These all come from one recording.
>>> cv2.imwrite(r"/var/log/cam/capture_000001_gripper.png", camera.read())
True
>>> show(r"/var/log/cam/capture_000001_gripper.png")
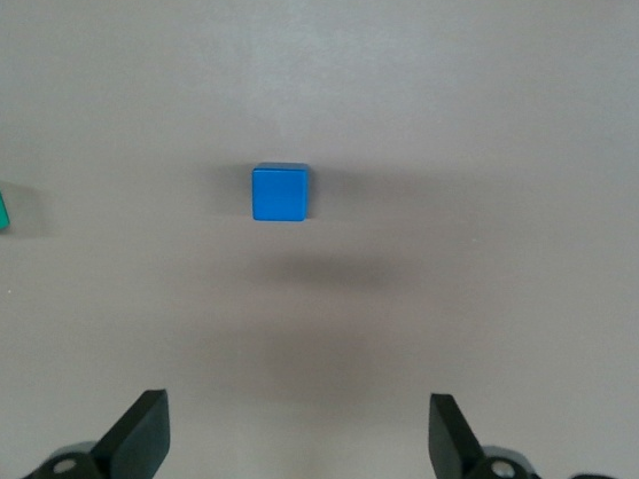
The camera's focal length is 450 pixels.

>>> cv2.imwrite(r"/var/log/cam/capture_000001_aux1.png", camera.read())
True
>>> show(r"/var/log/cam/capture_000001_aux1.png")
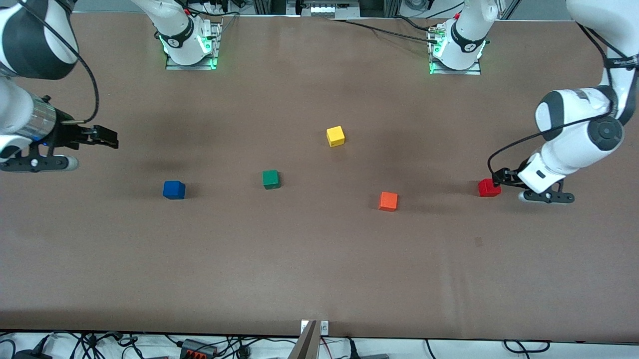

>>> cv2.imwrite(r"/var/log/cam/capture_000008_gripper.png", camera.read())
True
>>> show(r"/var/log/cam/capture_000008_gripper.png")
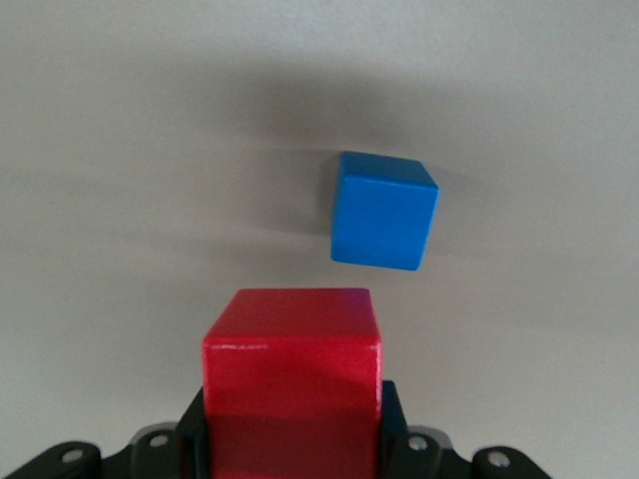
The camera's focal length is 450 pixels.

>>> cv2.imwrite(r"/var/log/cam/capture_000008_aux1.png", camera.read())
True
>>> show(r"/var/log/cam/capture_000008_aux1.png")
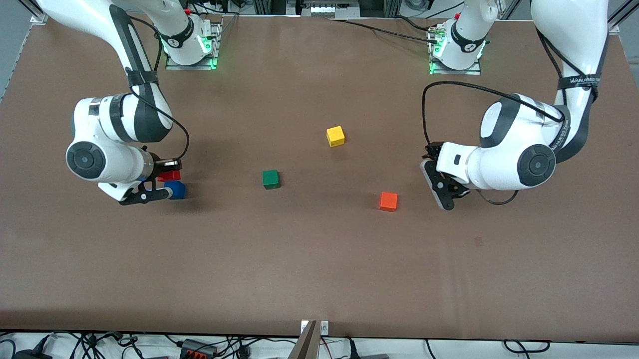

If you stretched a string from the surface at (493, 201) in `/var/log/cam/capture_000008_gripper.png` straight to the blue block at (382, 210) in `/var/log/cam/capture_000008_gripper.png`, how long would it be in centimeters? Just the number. 8.9
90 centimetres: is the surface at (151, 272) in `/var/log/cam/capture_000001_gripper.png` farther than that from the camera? nope
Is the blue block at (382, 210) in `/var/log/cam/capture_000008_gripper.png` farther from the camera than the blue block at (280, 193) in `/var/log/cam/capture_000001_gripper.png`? nope
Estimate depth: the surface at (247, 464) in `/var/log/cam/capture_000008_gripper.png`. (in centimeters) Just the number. 12.6
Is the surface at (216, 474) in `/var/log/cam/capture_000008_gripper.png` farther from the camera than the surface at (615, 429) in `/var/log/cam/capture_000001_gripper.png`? nope
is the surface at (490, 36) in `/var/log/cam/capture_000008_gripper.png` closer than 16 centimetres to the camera nope
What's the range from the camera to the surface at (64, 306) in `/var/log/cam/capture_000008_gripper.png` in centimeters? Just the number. 31.0
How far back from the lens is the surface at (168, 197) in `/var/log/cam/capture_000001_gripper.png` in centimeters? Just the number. 46.7
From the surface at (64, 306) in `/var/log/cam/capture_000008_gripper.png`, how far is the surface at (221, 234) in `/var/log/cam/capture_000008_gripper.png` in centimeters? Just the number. 12.7
